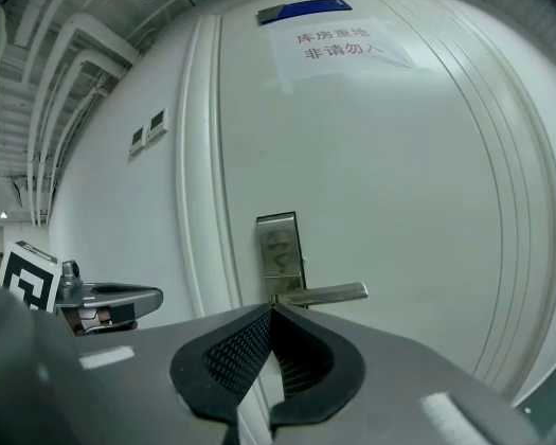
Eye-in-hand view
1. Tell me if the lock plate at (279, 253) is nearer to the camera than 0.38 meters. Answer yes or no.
yes
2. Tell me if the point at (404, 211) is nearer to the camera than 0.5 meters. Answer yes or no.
yes
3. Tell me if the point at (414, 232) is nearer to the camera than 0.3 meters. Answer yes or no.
yes
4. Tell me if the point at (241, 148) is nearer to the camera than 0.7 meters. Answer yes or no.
yes
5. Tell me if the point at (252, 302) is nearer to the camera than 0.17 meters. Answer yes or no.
no
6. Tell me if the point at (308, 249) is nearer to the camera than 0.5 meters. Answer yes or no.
yes
